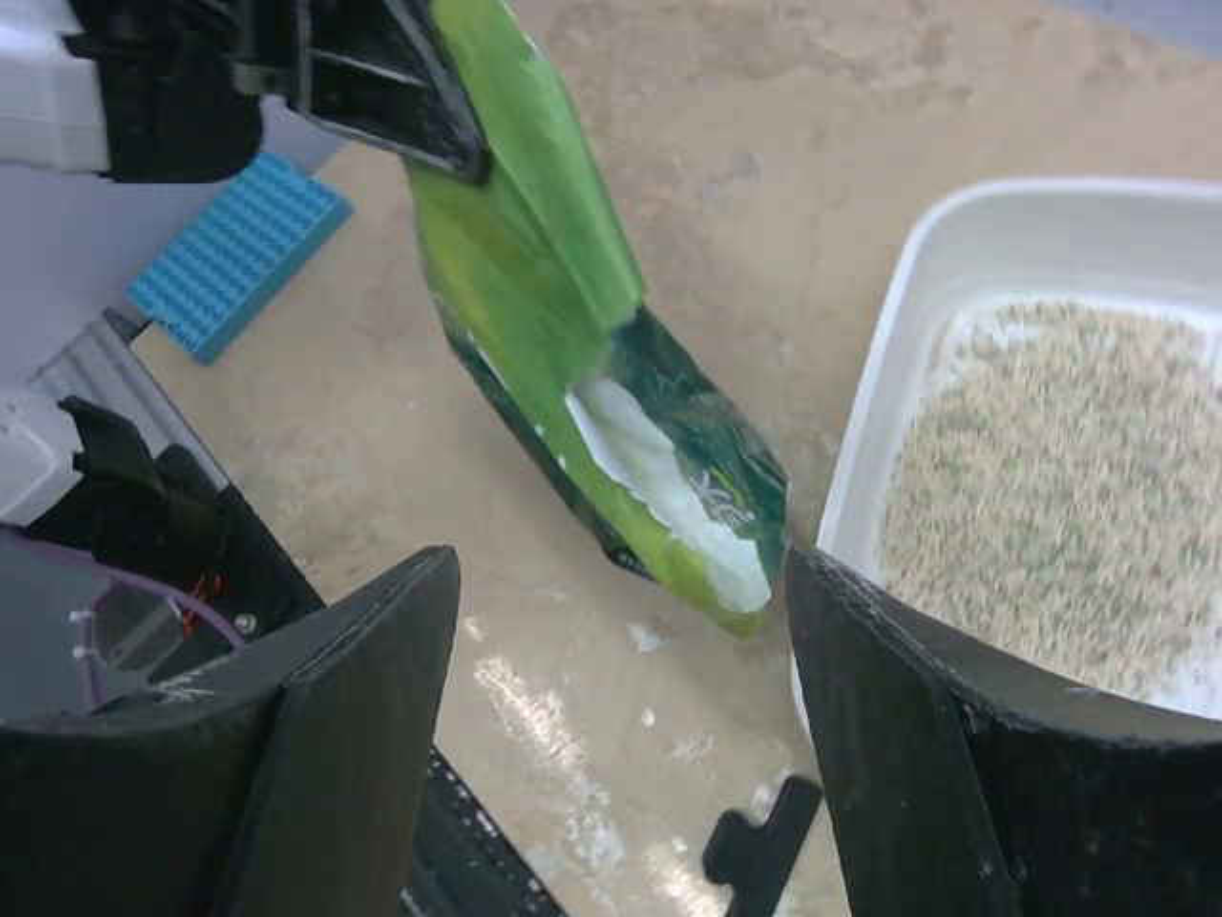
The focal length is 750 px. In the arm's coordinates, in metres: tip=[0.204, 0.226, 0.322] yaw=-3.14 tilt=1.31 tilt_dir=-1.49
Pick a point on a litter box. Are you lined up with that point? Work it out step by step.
Litter box: at (1110, 243)
Spot straight below the gripper: (777, 718)
Error right in the image ≈ 0.217 m
Error up in the image ≈ 0.257 m
Image right, in the arm's axes = (cos(yaw), sin(yaw)) = (cos(-3.14), sin(-3.14)) = (-1.000, -0.002)
Image up, in the arm's axes = (-sin(yaw), cos(yaw)) = (0.002, -1.000)
Move = error right * image right + error up * image up = 0.217 * (-1.000, -0.002) + 0.257 * (0.002, -1.000) = (-0.216, -0.257) m
New position = tip + move = (0.204, 0.226) + (-0.216, -0.257) = (-0.012, -0.031) m
Length of the move = sqrt((-0.216)^2 + (-0.257)^2) = 0.336 m
Lined up (within 0.02 m)? 0.336 >= 0.02, so no
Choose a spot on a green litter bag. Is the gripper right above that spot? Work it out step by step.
Green litter bag: at (516, 276)
Spot straight below the gripper: (777, 718)
Error right in the image ≈ -0.058 m
Error up in the image ≈ 0.128 m
Image right, in the arm's axes = (cos(yaw), sin(yaw)) = (cos(-3.14), sin(-3.14)) = (-1.000, -0.002)
Image up, in the arm's axes = (-sin(yaw), cos(yaw)) = (0.002, -1.000)
Move = error right * image right + error up * image up = -0.058 * (-1.000, -0.002) + 0.128 * (0.002, -1.000) = (0.058, -0.128) m
New position = tip + move = (0.204, 0.226) + (0.058, -0.128) = (0.262, 0.098) m
Length of the move = sqrt(0.058^2 + (-0.128)^2) = 0.141 m
Lined up (within 0.02 m)? 0.141 >= 0.02, so no
